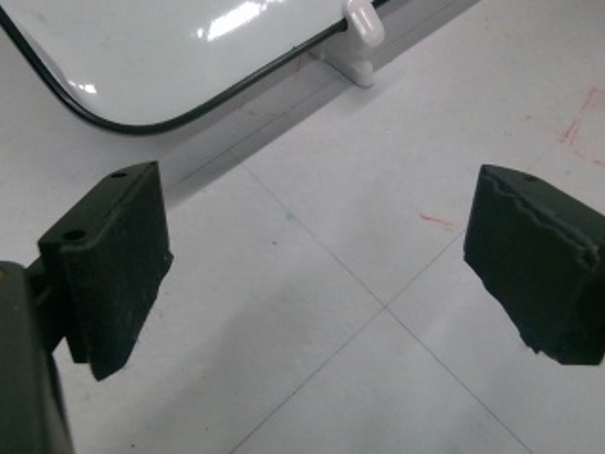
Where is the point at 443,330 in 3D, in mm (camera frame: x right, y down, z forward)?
(48, 35, 141)

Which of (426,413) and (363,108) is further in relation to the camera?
(363,108)

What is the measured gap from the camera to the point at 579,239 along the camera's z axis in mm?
75

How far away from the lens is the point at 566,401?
131 millimetres

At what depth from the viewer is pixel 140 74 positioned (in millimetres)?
137

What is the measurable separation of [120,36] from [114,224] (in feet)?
0.29

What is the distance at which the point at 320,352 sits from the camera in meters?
0.14

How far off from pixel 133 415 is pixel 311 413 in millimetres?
55

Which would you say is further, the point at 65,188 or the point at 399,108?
the point at 399,108

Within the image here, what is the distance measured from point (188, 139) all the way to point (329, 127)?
6.3 centimetres

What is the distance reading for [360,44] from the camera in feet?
0.57

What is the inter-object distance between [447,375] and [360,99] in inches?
4.84

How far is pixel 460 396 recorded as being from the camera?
13.1cm

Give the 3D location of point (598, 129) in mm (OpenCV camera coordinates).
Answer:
(132, -44, 185)

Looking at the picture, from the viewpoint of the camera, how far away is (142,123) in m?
0.14

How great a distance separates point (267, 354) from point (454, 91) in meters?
0.15

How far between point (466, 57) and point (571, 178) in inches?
3.09

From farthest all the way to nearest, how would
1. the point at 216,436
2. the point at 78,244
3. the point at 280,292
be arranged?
the point at 280,292, the point at 216,436, the point at 78,244

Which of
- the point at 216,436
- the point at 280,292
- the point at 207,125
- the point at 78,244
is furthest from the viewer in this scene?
the point at 207,125

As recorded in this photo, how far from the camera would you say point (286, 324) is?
140 millimetres

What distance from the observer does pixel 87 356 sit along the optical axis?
7.3 centimetres

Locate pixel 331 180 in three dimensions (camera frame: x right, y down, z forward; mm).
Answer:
(12, -19, 169)

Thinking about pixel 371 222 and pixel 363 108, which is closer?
pixel 371 222
